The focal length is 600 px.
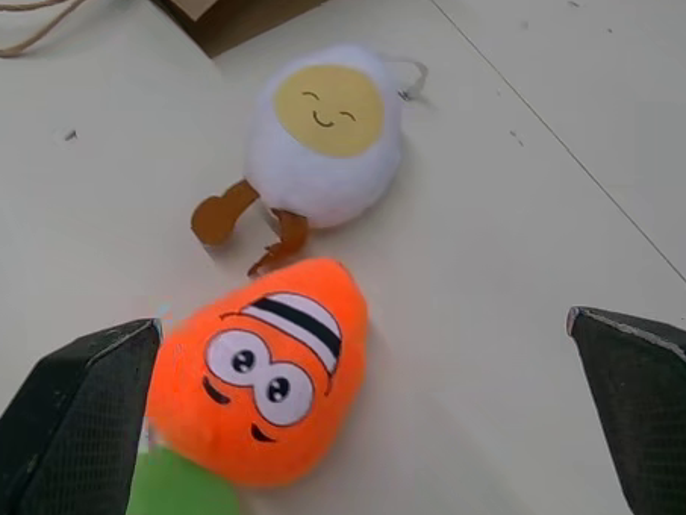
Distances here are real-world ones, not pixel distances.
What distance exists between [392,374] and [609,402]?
15.2 centimetres

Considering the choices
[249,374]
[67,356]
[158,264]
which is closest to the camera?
[67,356]

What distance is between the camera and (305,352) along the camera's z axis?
0.612 feet

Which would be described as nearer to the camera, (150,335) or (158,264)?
(150,335)

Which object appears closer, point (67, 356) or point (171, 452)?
point (67, 356)

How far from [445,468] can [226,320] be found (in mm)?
103

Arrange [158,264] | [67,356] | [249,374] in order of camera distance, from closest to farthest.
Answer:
[67,356], [249,374], [158,264]

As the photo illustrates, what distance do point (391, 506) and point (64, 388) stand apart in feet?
0.573

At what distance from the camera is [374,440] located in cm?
22.8

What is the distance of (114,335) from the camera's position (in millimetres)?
90

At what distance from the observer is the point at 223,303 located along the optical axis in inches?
7.82

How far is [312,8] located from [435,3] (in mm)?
75

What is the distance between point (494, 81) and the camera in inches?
13.18

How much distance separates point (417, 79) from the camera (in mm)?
324

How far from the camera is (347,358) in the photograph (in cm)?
20.0

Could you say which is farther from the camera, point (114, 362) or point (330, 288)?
point (330, 288)

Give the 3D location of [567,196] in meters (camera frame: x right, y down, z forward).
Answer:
(0.114, -0.031, 0.311)

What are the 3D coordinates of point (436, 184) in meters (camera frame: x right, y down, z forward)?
(0.045, -0.035, 0.291)

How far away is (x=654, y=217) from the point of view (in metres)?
0.320

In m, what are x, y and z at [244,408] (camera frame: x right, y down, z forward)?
(-0.029, 0.045, 0.174)

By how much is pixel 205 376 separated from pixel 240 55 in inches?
7.81

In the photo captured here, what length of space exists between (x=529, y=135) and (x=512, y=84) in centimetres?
3.5

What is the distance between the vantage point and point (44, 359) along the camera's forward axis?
7.5 cm
